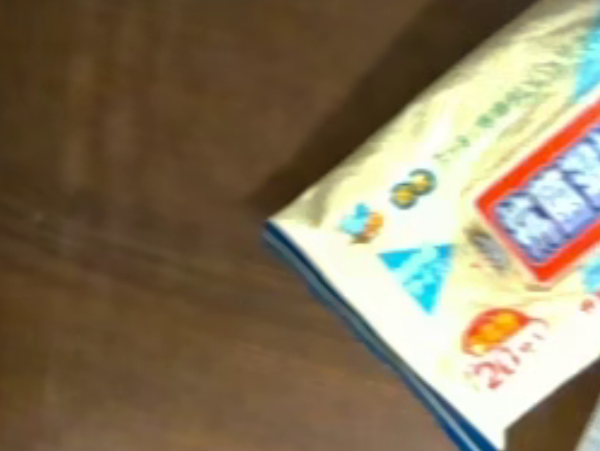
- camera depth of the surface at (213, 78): 0.35 m
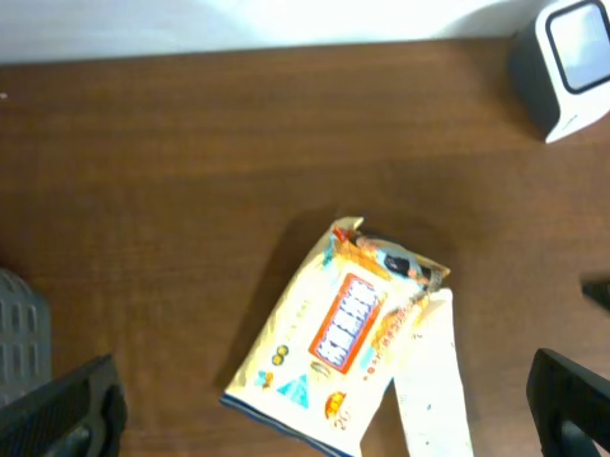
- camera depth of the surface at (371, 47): 0.48 m
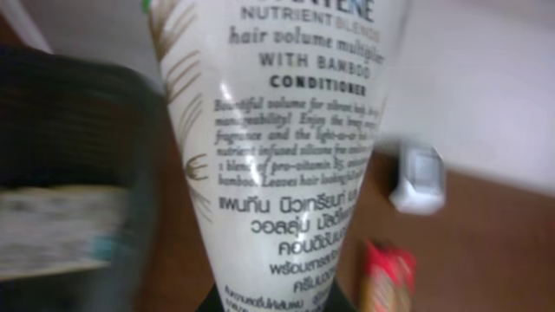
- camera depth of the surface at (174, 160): 0.56 m
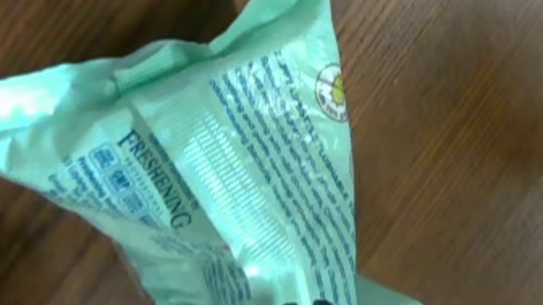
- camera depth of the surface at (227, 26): 0.14 m
